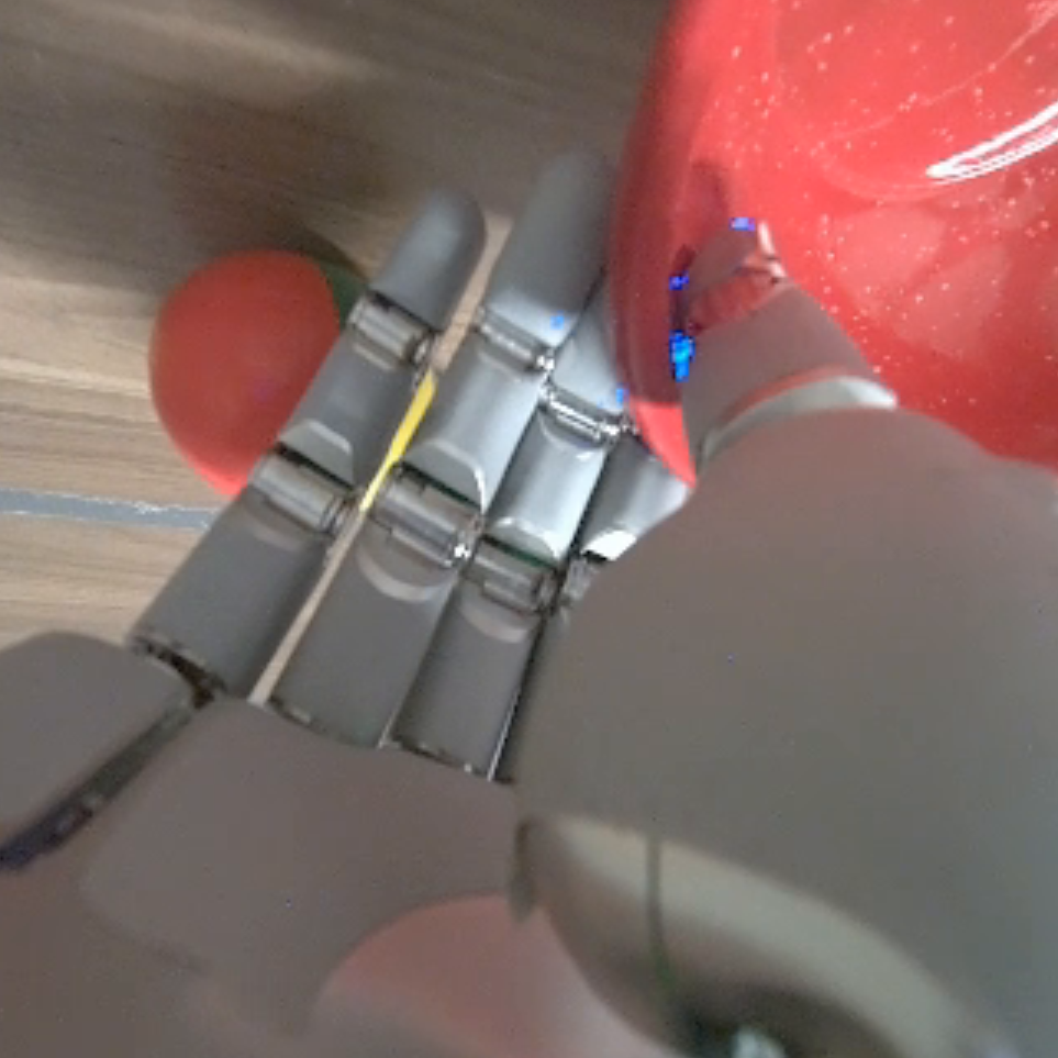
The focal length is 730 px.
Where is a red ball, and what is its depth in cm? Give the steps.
Location: (248, 318)
Endpoints: (175, 446), (290, 254)
Size in pixels = √((290 − 175)² + (446 − 254)²) = 224 px
Physical size ≈ 4.6 cm
Distance = focal length × physical size ÷ size in pixels = 730 × 4.6 ÷ 224 = 15.0 cm
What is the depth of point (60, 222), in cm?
16.6
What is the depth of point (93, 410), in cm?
22.5
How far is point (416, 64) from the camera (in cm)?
14.2
